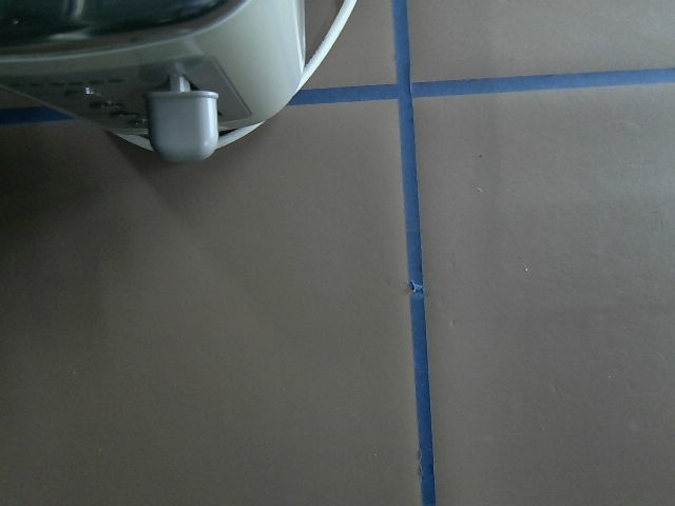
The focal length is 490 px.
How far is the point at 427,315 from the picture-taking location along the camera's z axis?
0.342m

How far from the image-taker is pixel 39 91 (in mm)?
195

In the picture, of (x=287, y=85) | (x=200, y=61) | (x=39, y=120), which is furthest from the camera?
(x=39, y=120)

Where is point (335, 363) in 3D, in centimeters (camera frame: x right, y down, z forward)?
(-0.1, 7.5, 34.2)

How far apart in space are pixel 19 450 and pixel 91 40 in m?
0.307

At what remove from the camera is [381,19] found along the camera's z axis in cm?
32.8

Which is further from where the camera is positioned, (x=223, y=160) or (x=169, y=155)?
(x=223, y=160)

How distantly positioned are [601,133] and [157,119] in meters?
0.293

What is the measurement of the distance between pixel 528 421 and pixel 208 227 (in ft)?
0.865

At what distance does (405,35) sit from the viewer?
32.9cm

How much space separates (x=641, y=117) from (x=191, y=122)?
30.7 centimetres

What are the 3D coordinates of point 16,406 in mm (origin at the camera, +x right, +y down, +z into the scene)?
(-222, 104, 336)

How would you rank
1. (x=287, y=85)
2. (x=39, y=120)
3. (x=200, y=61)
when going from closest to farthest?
(x=200, y=61) < (x=287, y=85) < (x=39, y=120)

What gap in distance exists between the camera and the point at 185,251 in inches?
13.14

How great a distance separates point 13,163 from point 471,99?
0.311 m

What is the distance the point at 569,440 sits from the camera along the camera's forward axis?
0.352 meters

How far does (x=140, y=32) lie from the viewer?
158 millimetres

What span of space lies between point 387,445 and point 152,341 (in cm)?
18.0

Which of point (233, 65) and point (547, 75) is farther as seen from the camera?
point (547, 75)

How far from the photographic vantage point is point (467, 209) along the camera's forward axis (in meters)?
0.338

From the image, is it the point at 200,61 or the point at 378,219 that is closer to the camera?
the point at 200,61

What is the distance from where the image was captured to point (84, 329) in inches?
13.18

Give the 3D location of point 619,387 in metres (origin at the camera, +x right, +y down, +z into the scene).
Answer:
(0.202, 0.094, 0.350)
